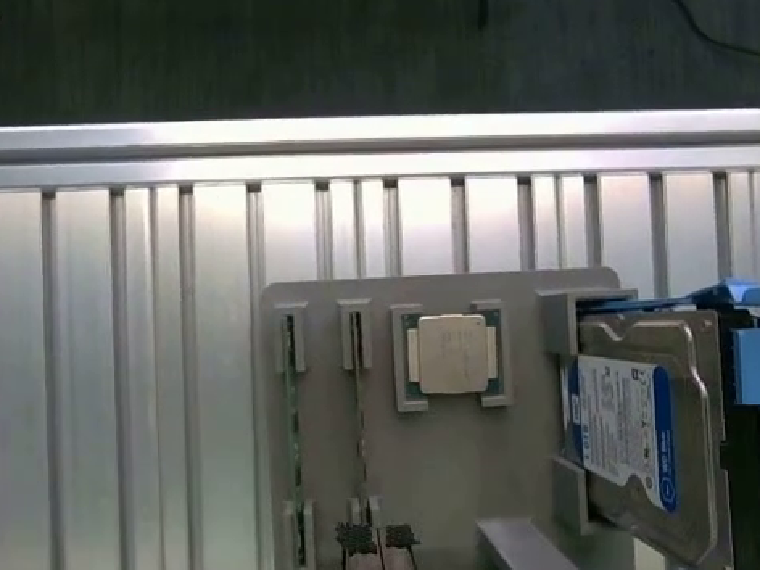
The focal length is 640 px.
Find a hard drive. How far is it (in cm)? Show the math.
Pixel: (680, 461)
Edge pixels: (667, 310), (683, 568)
Size in pixels = √((683 - 667)² + (568 - 310)²) = 258 px
Actual size ≈ 10.0 cm
Distance from the camera = focal length · actual size / size in pixels = 640 · 10.0 / 258 = 24.8 cm
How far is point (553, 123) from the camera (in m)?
0.38
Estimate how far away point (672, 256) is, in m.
0.38
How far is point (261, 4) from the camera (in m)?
1.25
